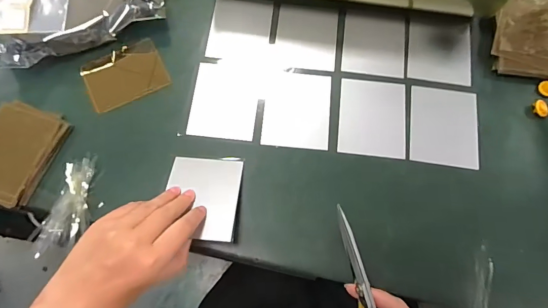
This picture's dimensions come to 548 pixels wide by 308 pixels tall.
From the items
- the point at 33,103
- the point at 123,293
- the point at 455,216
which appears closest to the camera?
the point at 123,293

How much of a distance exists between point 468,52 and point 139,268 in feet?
1.505

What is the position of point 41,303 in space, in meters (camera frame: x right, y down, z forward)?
(-0.191, 0.123, 0.296)

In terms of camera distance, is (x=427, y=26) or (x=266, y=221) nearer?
(x=266, y=221)

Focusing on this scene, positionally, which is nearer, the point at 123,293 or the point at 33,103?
the point at 123,293

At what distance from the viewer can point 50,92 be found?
17.74 inches

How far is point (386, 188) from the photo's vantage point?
1.350ft

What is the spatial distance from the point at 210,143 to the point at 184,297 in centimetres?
78.3

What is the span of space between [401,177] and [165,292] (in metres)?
0.885

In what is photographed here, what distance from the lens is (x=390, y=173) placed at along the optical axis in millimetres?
413

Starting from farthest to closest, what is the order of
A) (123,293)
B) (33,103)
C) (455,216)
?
(33,103), (455,216), (123,293)

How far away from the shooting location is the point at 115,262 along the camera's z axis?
297mm

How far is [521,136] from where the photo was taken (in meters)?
0.428

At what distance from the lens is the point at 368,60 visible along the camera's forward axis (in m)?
0.468

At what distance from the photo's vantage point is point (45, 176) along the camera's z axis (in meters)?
0.414

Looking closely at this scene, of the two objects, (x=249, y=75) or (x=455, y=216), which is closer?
(x=455, y=216)

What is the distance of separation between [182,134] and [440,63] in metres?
0.337

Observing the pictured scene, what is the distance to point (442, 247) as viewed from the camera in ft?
1.273

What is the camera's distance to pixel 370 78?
0.458 m

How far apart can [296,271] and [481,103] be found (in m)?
0.302

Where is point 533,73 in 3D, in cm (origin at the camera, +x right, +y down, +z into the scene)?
(30.8, -9.6, 43.0)

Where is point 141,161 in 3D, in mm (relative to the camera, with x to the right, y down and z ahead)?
(-155, 9, 422)

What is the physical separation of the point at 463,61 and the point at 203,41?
0.337 meters
